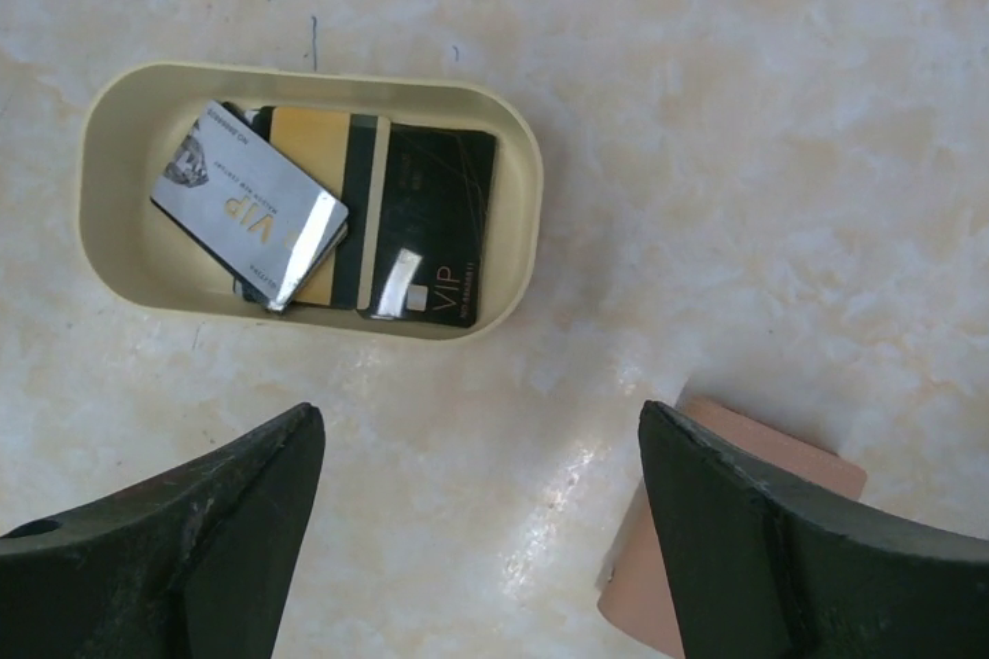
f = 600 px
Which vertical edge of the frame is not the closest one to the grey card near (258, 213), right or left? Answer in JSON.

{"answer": "right"}

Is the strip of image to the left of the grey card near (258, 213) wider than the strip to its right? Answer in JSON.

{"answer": "no"}

